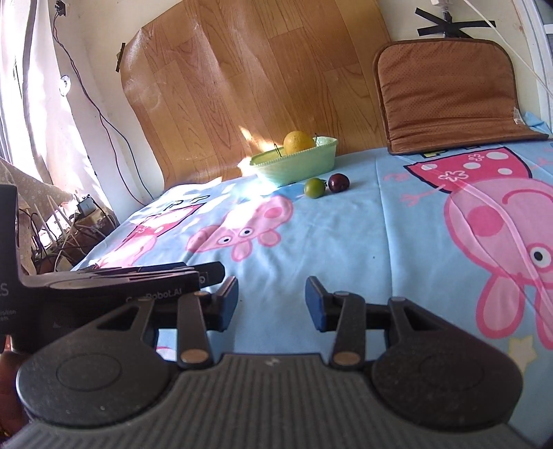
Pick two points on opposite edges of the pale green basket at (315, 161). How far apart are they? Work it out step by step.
True size ≈ 14.9 cm
Edges: (257, 173), (335, 151)
Size in the image = √((335 - 257)² + (173 - 151)²) = 81 px
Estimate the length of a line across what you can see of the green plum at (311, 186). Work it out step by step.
True size ≈ 3.0 cm
Edges: (304, 184), (324, 191)
Size in the image = √((324 - 304)² + (191 - 184)²) = 21 px
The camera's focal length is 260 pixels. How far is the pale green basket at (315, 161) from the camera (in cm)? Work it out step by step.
Depth = focal length × true size / size in the image = 260 × 14.9 / 81 = 47.8 cm
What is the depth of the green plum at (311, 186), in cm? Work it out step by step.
Depth = focal length × true size / size in the image = 260 × 3.0 / 21 = 37.1 cm
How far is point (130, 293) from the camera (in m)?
0.11
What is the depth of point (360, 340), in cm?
6.3
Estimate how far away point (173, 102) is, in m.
0.66
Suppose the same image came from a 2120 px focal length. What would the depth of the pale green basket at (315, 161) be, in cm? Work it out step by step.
Depth = focal length × true size / size in the image = 2120 × 14.9 / 81 = 390.0 cm
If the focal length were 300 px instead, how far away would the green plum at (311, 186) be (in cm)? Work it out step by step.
Depth = focal length × true size / size in the image = 300 × 3.0 / 21 = 42.9 cm
